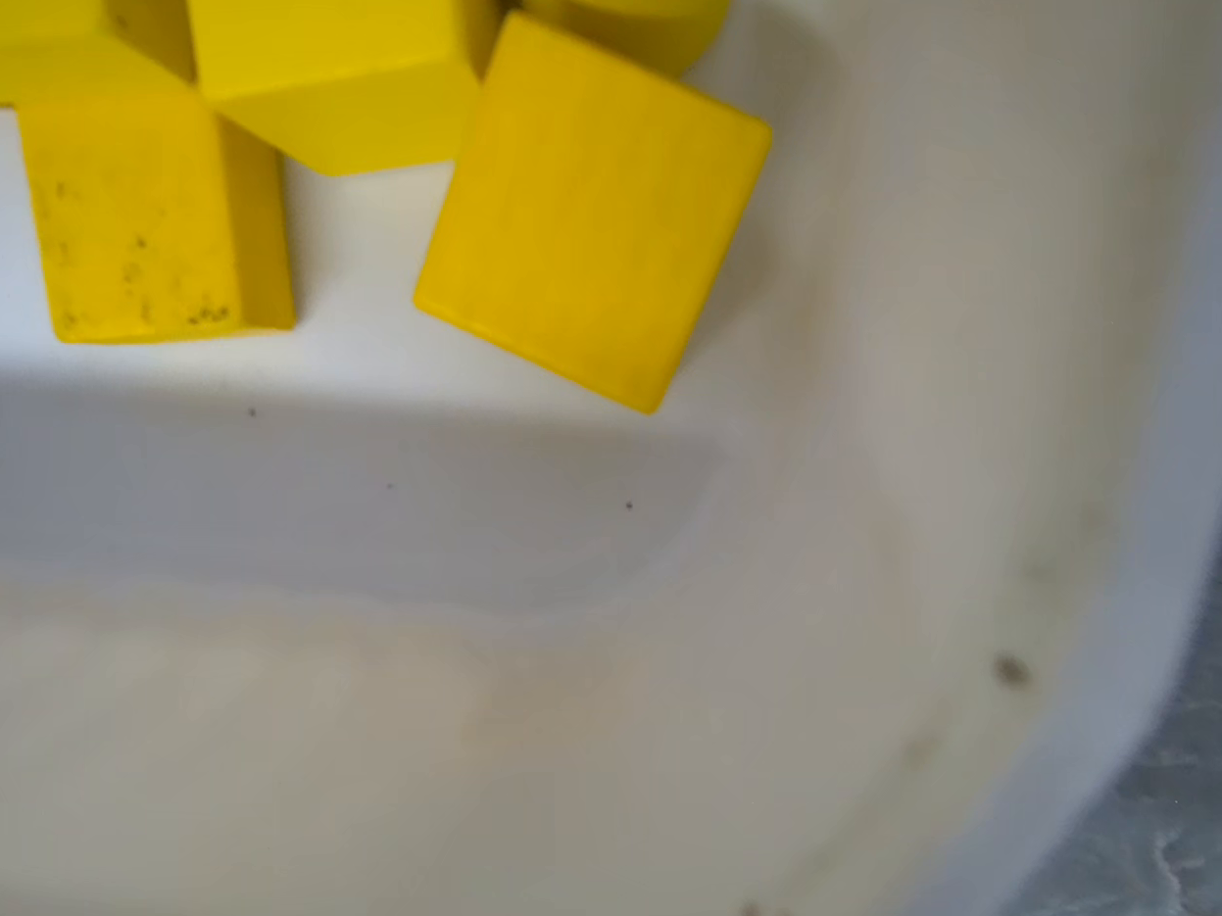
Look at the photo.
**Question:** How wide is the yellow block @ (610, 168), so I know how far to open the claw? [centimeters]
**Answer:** It's about 2.8cm across.

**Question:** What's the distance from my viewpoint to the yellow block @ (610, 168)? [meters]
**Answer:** Estimated at 0.066m.

